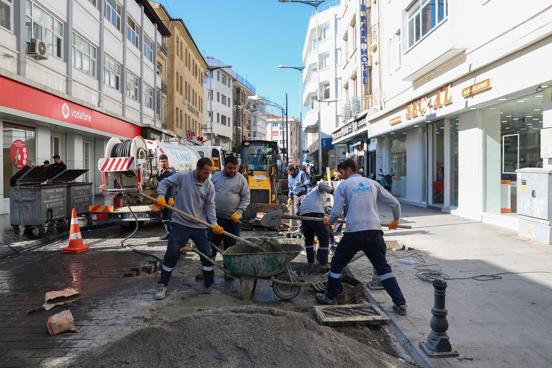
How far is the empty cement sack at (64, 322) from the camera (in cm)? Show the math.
Opposite edges: (47, 328), (73, 319)
Physical span: about 28.7 cm
Span in the image = sqrt((73 - 47)^2 + (328 - 319)^2) = 28 px
Focal length: about 400 px
Depth = focal length * physical span / span in the image = 400 * 28.7 / 28 = 410.0 cm
